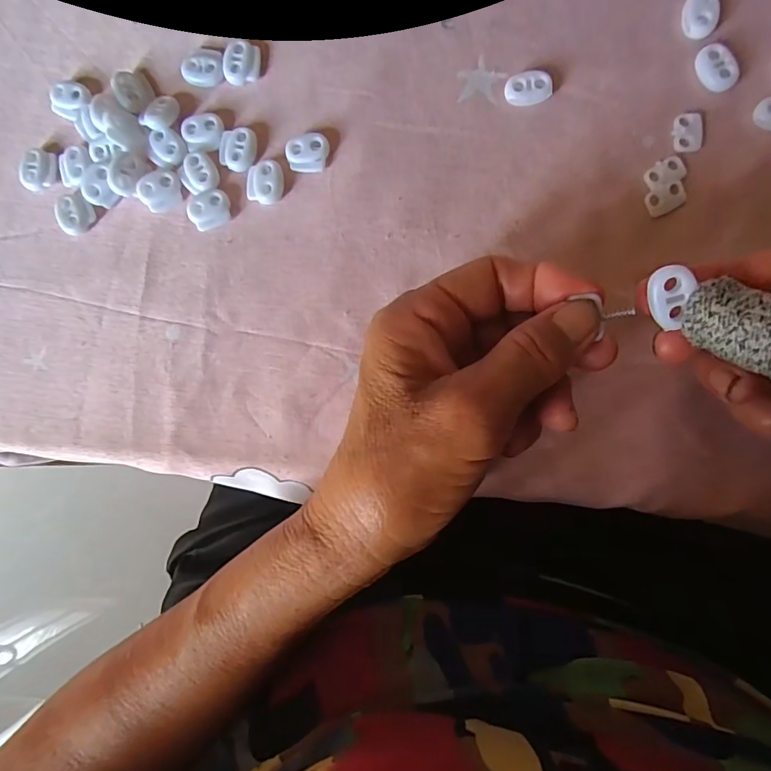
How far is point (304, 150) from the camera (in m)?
0.240
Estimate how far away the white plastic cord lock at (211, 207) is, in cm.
24.7
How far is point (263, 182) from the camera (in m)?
0.242
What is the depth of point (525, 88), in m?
0.231
